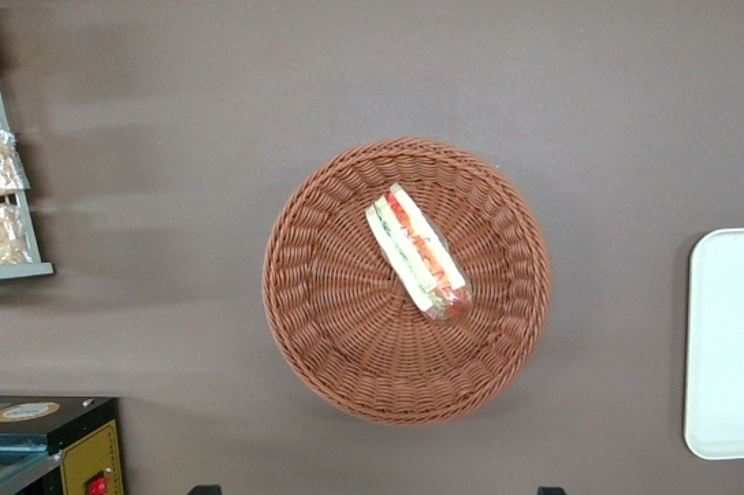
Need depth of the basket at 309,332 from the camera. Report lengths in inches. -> It's about 23 in away.
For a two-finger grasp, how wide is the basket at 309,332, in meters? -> I'd say 0.29 m.
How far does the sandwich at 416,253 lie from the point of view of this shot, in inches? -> Maybe 19 in.
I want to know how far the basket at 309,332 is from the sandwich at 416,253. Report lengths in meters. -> Straight line: 0.17 m.
